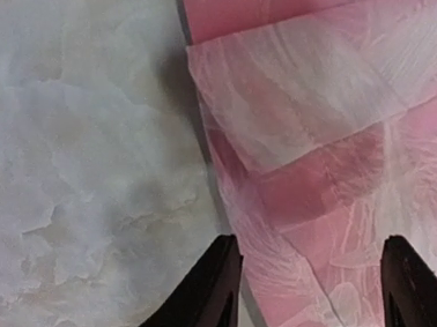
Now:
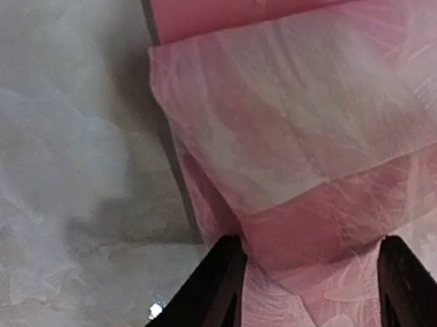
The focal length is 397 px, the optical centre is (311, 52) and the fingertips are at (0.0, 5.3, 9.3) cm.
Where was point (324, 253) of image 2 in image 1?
[322, 208]
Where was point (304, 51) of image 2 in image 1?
[295, 41]
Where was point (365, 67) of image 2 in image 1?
[339, 52]
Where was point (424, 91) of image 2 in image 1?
[387, 70]
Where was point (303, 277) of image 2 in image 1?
[308, 235]
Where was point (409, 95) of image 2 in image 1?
[375, 73]
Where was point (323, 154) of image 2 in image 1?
[315, 122]
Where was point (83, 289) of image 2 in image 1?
[122, 263]
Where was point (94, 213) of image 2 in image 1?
[136, 188]
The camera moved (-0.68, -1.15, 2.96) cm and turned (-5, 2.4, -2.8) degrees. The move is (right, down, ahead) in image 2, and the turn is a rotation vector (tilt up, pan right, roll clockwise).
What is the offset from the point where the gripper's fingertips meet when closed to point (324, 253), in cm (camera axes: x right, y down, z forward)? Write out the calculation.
Match in image 1: (322, 208)
Lens distortion: too large to triangulate
Depth by eye ≈ 9.1 cm
Right of the camera ≈ 0.3 cm
Down from the camera ≈ 5.1 cm
Offset = (right, down, depth) - fingertips = (0.3, 5.1, 9.1) - (0.0, 5.3, 9.3) = (0.3, -0.2, -0.2) cm
Is that point where the fingertips would close? yes
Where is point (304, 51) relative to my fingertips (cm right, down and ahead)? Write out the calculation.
Match in image 1: (295, 41)
Lens distortion: small
With the camera's turn undone = (295, 41) rotated by (5, -2.4, 2.8) degrees = (280, 5)
Shift in y = 5 - 51 = -46 px
Pixels from centre = 5 - 52 = -47 px
Depth = (focal length × move down - pixels from centre × move ahead) / shift = (397 × (-1.15) - (-47) × 2.96) / (-46) = (-456.55 - (-139.12)) / (-46) = -317.43 / (-46) = 6.9 cm
Right of the camera = (x - centre x) × depth / focal length = (304 - 311) × 6.9 / 397 = -0.1 cm
Down from the camera = (y - centre y) × depth / focal length = (51 - 52) × 6.9 / 397 = 0.0 cm
Offset = (right, down, depth) - fingertips = (-0.1, 0.0, 6.9) - (0.0, 5.3, 9.3) = (-0.1, -5.3, -2.4) cm
Is that point where the fingertips would close? no
